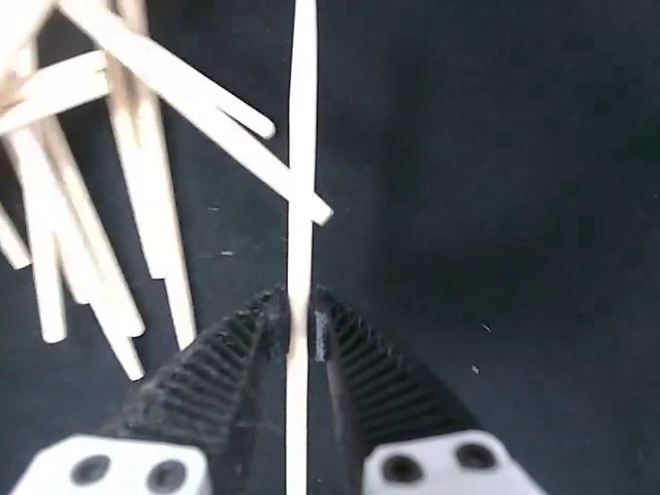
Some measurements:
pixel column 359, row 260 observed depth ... 16.0 cm
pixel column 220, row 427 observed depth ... 8.5 cm
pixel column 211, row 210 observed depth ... 15.4 cm
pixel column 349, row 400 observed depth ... 9.3 cm
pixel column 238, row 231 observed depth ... 15.6 cm
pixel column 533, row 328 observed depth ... 16.9 cm
